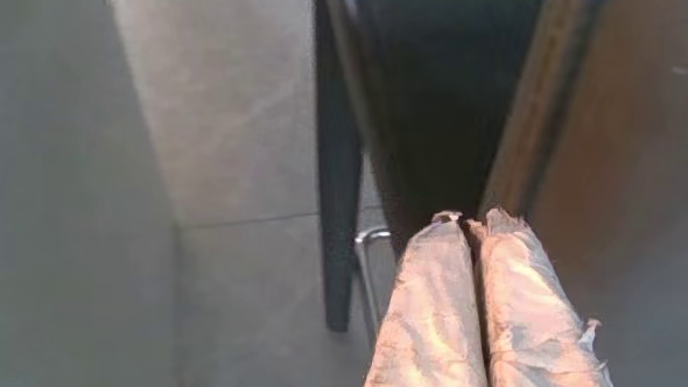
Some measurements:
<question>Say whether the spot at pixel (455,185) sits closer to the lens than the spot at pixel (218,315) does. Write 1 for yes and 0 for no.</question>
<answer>1</answer>
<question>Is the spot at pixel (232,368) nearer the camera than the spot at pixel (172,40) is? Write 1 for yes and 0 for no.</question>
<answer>1</answer>
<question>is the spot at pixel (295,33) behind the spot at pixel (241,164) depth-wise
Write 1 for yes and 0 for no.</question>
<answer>1</answer>
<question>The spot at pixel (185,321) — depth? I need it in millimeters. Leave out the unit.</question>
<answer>918</answer>
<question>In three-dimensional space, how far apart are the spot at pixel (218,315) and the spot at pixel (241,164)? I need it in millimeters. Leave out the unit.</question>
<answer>258</answer>
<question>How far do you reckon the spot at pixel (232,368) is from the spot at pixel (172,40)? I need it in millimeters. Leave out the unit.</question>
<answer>633</answer>
